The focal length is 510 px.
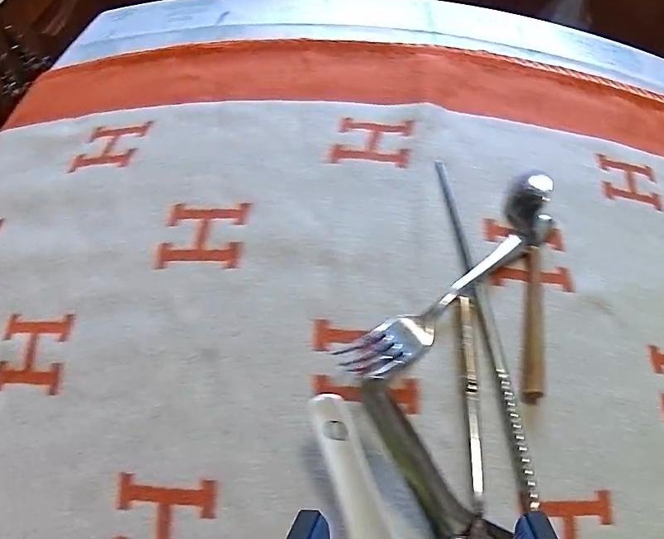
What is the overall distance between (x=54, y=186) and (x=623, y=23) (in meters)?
0.949

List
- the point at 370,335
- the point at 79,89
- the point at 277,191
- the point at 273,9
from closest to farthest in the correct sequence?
the point at 370,335 → the point at 277,191 → the point at 79,89 → the point at 273,9

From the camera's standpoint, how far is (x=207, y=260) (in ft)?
0.838

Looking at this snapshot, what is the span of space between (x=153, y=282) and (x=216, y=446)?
94mm

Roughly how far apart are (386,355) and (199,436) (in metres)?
0.089

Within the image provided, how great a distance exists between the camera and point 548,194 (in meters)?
0.279

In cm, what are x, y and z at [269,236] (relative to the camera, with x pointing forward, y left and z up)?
(26.3, 3.2, 1.8)

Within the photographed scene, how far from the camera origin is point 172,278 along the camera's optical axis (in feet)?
0.820

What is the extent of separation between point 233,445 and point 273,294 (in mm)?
75

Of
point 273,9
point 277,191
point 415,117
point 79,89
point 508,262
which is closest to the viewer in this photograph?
point 508,262

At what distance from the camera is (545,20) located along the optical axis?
31.02 inches

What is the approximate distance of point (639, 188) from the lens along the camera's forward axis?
295mm

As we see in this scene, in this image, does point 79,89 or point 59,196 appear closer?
point 59,196

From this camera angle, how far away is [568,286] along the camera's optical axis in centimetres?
24.6

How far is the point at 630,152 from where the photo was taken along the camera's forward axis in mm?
316

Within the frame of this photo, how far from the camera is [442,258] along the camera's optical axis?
0.835ft

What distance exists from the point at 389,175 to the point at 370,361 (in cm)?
11.8

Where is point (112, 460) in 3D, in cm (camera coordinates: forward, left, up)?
(19.7, 9.9, -7.7)

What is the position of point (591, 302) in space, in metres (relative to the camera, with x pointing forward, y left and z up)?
(0.240, -0.134, -0.012)

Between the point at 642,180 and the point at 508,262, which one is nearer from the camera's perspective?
the point at 508,262

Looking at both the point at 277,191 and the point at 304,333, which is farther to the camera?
the point at 277,191

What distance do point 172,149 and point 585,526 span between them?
0.308 metres

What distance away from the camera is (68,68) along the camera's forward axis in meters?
0.386
